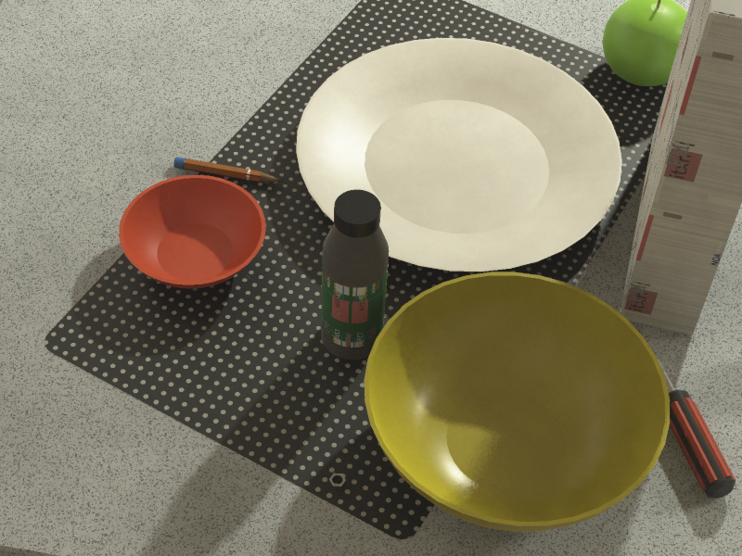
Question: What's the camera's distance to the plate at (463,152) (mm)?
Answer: Roughly 1088 mm from the viewpoint.

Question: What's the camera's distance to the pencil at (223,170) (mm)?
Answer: Roughly 1060 mm from the viewpoint.

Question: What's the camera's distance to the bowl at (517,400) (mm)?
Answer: Roughly 938 mm from the viewpoint.

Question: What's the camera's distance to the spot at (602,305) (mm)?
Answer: Roughly 919 mm from the viewpoint.

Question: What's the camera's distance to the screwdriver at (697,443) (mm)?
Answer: Roughly 902 mm from the viewpoint.

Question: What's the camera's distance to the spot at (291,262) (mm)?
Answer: Roughly 1014 mm from the viewpoint.

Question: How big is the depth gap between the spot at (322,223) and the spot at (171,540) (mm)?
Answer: 174 mm behind.

